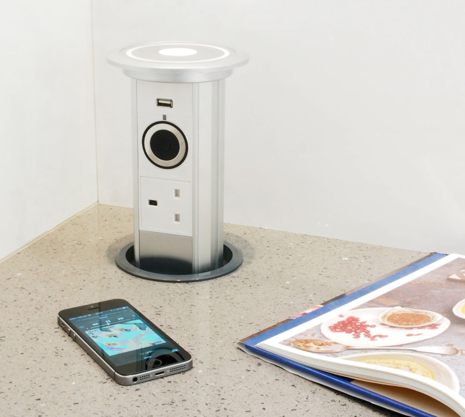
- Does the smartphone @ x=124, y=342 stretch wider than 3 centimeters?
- yes
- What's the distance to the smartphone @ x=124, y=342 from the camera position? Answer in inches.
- 27.9 inches
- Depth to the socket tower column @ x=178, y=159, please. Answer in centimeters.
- 80.6 centimeters
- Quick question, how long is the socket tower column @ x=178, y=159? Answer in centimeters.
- 20.3 centimeters
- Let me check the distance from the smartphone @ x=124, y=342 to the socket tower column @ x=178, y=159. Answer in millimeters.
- 175 millimeters
